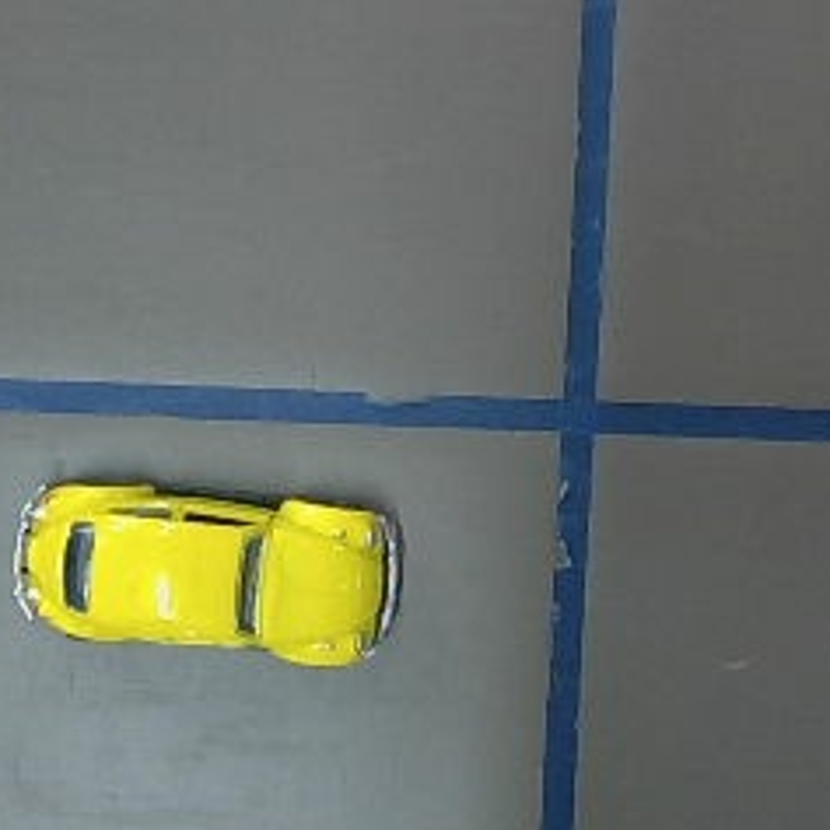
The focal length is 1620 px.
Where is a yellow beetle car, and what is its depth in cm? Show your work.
Position in the image: (124, 565)
Endpoints: (19, 549), (399, 593)
Size in pixels = sqrt((399 - 19)^2 + (593 - 549)^2) = 383 px
True size: about 11.3 cm
Distance from the camera = focal length * true size / size in pixels = 1620 * 11.3 / 383 = 47.8 cm
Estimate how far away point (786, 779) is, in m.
0.497
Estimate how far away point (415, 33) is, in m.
0.481
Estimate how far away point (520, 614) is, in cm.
49.6
